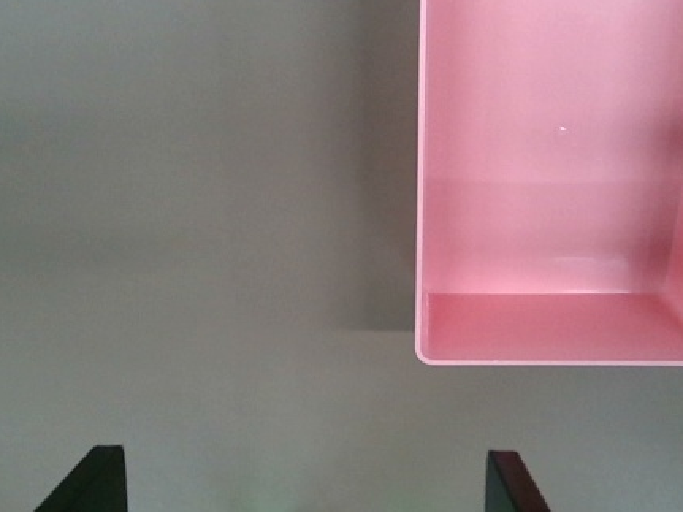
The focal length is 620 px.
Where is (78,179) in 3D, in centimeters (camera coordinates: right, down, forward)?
(-23.2, -6.7, 54.2)

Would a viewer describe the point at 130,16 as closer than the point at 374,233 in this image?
Yes

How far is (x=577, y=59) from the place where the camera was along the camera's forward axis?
1.550 ft

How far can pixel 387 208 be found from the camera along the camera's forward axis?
0.535 metres

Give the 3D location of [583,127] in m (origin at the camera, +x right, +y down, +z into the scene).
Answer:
(0.198, -0.105, 0.494)

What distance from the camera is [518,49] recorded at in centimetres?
47.3

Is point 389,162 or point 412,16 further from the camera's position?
point 389,162

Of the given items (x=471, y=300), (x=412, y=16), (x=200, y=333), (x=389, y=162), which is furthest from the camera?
(x=200, y=333)

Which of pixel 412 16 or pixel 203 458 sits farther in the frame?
pixel 203 458

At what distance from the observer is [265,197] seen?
0.538 meters

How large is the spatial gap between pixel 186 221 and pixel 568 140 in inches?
13.25

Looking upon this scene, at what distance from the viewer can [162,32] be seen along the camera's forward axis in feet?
1.595

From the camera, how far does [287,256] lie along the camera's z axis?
1.837 ft

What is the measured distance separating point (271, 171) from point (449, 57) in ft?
0.574

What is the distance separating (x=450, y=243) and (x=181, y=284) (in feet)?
0.828

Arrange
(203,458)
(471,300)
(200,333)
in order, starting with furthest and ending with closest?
(203,458), (200,333), (471,300)

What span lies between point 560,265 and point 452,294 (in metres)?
0.099

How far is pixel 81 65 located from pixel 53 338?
0.896 feet

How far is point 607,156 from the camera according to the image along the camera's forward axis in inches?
19.75

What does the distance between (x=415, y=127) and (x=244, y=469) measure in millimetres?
410

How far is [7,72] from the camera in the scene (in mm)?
507

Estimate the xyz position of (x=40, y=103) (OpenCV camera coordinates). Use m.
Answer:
(-0.254, -0.129, 0.517)

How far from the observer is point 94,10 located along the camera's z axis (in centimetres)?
48.3
